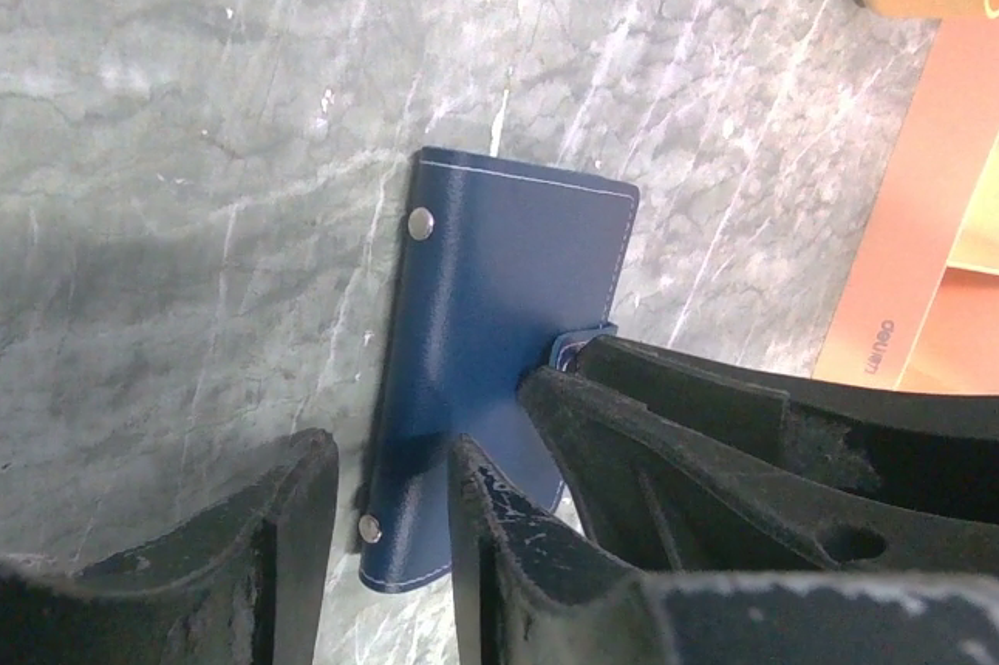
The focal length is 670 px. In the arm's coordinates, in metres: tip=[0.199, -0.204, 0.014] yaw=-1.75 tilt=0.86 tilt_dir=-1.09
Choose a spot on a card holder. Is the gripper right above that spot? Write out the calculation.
Card holder: at (520, 228)
Going straight down, the gripper lands at: (357, 423)
Error right in the picture ≈ 0.040 m
Error up in the picture ≈ 0.042 m
Picture right, in the arm's axes = (cos(yaw), sin(yaw)) = (cos(-1.75), sin(-1.75)) = (-0.178, -0.984)
Picture up, in the arm's axes = (-sin(yaw), cos(yaw)) = (0.984, -0.178)
Move = error right × picture right + error up × picture up = 0.040 × (-0.178, -0.984) + 0.042 × (0.984, -0.178) = (0.034, -0.047) m
Target = tip + move = (0.199, -0.204) + (0.034, -0.047) = (0.233, -0.251) m
Distance to move = √(0.034² + (-0.047)²) = 0.058 m
Lined up (within 0.02 m)? 0.058 ≥ 0.02, so no
